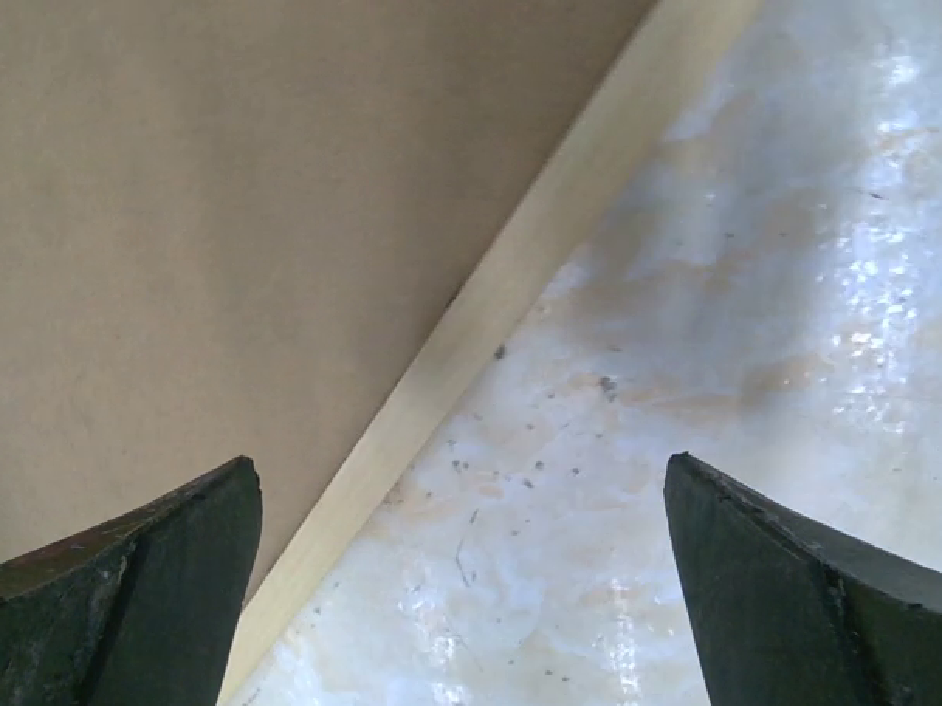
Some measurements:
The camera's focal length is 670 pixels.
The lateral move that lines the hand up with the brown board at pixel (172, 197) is 8.1 cm to the left.
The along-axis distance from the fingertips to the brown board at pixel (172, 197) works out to 7.6 cm.
